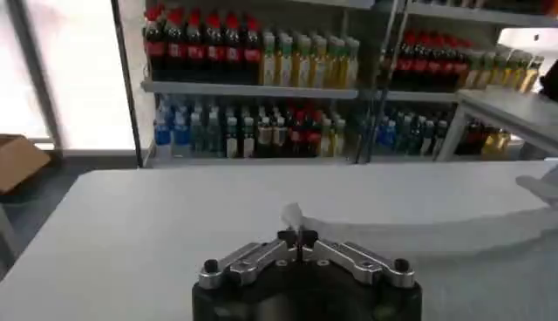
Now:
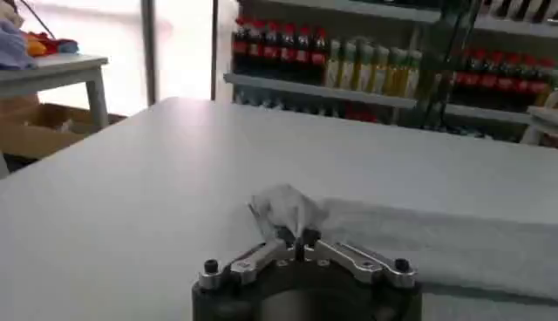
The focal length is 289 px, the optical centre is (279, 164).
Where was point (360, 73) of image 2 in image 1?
[299, 68]
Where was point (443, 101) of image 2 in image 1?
[383, 90]
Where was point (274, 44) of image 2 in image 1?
[198, 42]
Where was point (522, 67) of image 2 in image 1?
[446, 50]
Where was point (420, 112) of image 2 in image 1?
[361, 101]
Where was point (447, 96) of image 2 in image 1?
[386, 84]
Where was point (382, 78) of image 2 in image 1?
[322, 70]
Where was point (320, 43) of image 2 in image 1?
[252, 37]
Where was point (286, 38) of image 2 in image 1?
[212, 34]
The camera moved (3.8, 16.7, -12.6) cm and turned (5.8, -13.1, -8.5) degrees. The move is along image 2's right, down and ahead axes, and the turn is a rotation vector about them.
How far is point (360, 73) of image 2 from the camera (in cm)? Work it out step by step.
Match in image 1: (299, 68)
Lens distortion: small
Without the rotation = (299, 68) rotated by (-5.8, 13.1, 8.5) degrees = (378, 105)
Disparity in y = 105 − 73 = 32 px
Pixels from centre = 105 − 164 = -59 px
Depth = (focal length × move down − pixels from centre × move ahead) ÷ disparity = (289 × 16.7 − (-59) × (-12.6)) ÷ 32 = (4826.3 − 743.4) ÷ 32 = 4082.9 ÷ 32 = 127.6 cm
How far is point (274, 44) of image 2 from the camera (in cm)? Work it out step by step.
Match in image 1: (198, 42)
Lens distortion: small
Without the rotation = (198, 42) rotated by (-5.8, 13.1, 8.5) degrees = (283, 73)
Disparity in y = 73 − 44 = 29 px
Pixels from centre = 73 − 164 = -91 px
Depth = (focal length × move down − pixels from centre × move ahead) ÷ disparity = (289 × 16.7 − (-91) × (-12.6)) ÷ 29 = (4826.3 − 1146.6) ÷ 29 = 3679.7 ÷ 29 = 126.9 cm
